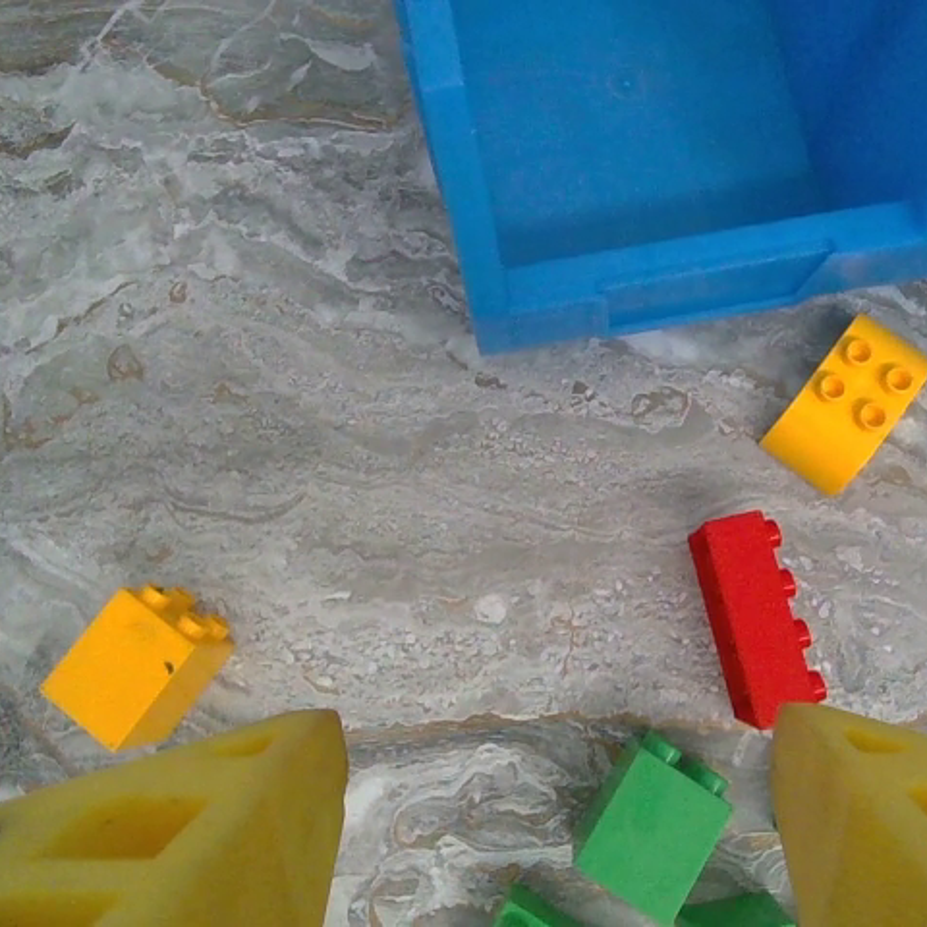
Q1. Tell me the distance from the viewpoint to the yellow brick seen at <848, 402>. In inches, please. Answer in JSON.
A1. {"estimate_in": 10}

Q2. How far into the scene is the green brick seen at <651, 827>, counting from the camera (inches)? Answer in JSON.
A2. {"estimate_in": 8}

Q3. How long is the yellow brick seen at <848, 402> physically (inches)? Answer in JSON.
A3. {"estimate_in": 2}

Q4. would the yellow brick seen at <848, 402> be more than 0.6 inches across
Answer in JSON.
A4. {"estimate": true}

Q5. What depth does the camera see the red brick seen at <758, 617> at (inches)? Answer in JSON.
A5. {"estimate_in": 9}

